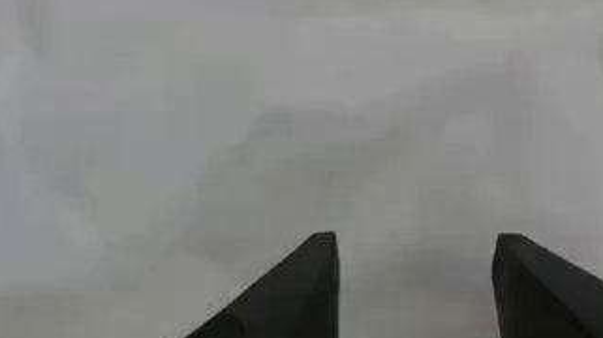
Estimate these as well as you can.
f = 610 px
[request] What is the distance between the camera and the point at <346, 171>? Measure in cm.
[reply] Approx. 20.6 cm.
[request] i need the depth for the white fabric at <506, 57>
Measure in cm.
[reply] Approx. 19.8 cm.
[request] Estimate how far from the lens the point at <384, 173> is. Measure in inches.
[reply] Approx. 8.0 in.
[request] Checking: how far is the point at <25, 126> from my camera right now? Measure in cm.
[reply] Approx. 24.5 cm.
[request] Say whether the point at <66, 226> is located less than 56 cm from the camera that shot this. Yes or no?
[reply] Yes.
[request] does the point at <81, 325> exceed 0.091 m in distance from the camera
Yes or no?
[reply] Yes.
